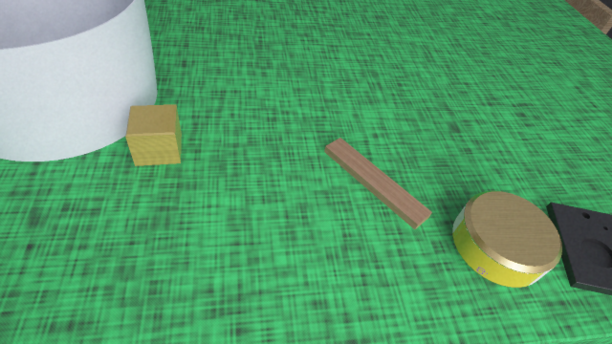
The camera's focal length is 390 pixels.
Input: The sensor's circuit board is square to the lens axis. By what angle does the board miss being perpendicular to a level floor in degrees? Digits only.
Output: 48
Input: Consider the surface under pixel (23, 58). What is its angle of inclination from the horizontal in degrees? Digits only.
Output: 89
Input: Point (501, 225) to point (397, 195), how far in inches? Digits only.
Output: 3.7
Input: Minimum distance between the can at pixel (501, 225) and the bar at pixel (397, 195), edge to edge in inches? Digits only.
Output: 0.9
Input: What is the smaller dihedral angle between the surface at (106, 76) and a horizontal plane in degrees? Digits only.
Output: 88
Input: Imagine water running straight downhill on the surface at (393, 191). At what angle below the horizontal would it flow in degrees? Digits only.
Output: 0
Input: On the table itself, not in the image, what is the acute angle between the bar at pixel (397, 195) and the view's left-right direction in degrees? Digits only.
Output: 48
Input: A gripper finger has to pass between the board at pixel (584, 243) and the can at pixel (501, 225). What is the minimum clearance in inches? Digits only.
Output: 0.8
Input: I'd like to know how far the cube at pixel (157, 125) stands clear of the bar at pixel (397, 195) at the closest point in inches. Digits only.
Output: 5.9
